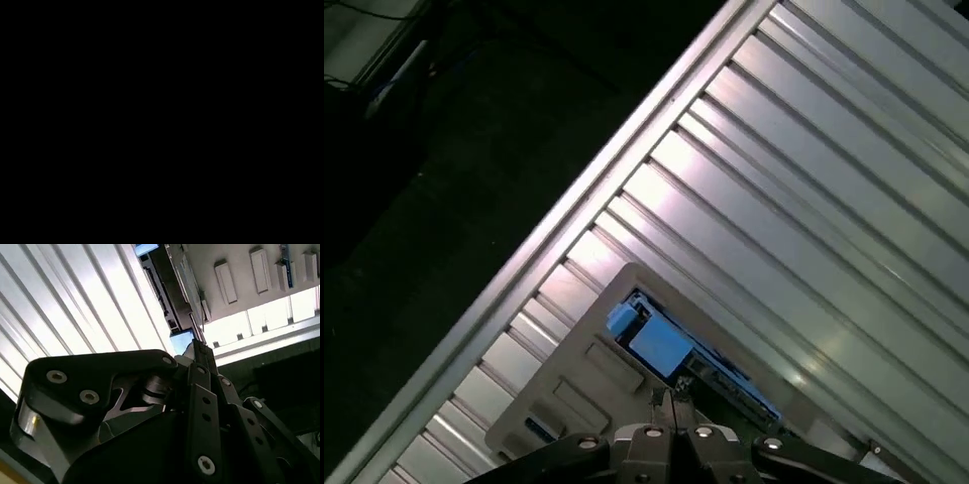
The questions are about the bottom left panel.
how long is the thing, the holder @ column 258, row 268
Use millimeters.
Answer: ~54 mm
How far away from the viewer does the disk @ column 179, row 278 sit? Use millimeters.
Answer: ~176 mm
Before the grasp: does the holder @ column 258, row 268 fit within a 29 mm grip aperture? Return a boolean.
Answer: True
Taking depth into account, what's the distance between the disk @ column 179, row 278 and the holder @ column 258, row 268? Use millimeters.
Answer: ~166 mm
